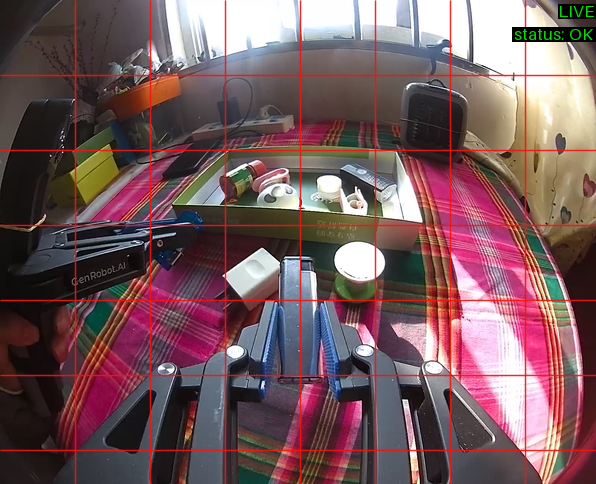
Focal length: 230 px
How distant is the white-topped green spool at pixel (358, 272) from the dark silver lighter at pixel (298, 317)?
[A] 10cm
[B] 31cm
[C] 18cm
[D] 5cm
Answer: D
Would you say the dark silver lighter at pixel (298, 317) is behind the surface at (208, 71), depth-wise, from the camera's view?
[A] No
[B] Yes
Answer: A
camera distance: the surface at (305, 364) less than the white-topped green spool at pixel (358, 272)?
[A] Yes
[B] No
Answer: A
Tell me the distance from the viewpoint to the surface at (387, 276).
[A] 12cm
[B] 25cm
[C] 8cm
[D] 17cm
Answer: D
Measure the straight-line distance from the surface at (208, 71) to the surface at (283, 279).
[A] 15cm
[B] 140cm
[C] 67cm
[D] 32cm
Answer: C
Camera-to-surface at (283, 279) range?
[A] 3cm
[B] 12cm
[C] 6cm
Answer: B
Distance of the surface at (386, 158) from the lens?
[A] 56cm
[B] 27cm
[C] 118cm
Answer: B
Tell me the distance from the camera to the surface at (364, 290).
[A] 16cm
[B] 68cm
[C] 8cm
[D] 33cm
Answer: A
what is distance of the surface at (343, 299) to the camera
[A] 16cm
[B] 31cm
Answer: A
